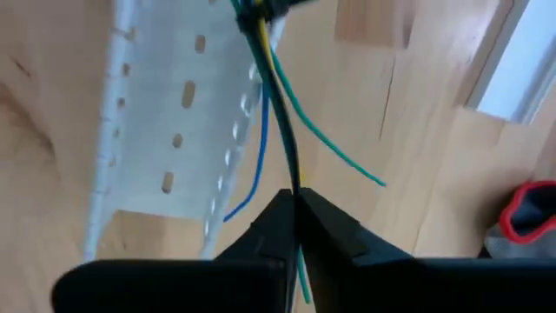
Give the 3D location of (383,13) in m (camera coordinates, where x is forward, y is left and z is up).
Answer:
(0.150, -0.057, 0.077)

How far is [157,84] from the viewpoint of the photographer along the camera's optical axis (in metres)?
0.139

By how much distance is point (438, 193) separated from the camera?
0.215 m

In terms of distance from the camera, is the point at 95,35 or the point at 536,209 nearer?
the point at 95,35

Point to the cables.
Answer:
(278, 113)

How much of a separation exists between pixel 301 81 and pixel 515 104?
15.9cm

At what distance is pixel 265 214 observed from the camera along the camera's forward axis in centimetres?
8.1

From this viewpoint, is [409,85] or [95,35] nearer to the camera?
[95,35]

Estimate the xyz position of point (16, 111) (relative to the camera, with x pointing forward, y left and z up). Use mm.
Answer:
(129, 120, 21)

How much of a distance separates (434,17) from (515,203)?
0.157m

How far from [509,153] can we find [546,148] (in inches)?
1.40

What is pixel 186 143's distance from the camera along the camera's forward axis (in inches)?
6.07

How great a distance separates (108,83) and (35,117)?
3.8 centimetres

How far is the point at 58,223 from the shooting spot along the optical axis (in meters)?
0.156

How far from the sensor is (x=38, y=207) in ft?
0.490

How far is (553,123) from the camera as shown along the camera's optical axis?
0.213 m

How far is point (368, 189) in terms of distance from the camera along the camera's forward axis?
0.198m

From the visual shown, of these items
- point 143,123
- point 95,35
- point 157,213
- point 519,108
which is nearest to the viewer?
point 95,35
